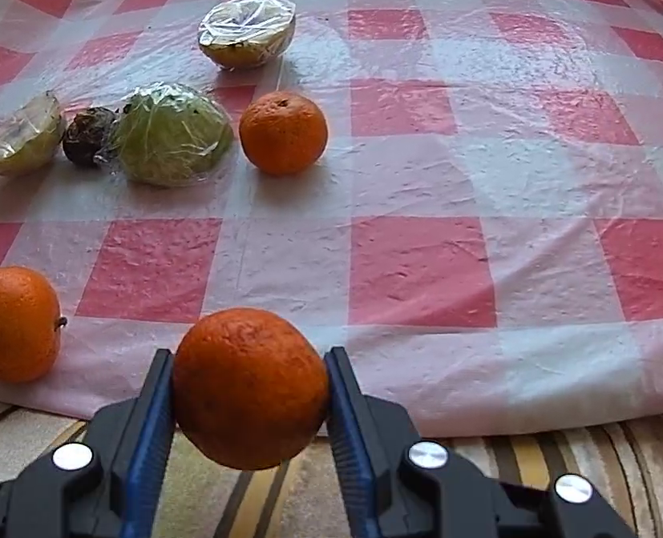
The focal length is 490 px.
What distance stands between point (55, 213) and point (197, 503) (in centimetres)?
17.3

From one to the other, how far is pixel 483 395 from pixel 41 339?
6.11 inches

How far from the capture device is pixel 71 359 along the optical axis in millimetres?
173

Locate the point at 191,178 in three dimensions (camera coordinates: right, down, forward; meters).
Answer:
(-0.066, -0.043, 0.225)

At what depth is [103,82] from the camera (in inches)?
12.08

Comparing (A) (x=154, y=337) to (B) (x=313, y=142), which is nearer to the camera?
(A) (x=154, y=337)

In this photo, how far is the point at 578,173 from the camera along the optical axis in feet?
0.736

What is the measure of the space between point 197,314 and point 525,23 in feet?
1.065

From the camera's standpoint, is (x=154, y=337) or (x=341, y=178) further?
(x=341, y=178)

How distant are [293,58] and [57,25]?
27.7cm

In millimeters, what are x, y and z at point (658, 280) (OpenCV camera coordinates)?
(145, 7, 183)

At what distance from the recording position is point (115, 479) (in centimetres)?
7.2

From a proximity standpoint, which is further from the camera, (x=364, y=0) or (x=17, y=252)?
(x=364, y=0)

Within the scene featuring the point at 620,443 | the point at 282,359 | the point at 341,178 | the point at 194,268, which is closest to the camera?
the point at 282,359

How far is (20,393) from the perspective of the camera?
16.1cm

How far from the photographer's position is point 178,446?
0.148m

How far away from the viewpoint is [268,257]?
0.664ft

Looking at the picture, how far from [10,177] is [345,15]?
267 mm

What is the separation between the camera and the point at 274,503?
0.132 m

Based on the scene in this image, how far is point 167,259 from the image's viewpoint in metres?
0.204

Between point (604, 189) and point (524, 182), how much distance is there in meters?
0.045

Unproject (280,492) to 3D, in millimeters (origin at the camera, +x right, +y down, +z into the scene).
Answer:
(-13, 66, 135)

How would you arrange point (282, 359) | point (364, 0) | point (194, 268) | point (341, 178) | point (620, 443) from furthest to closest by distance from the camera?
point (364, 0)
point (341, 178)
point (194, 268)
point (620, 443)
point (282, 359)
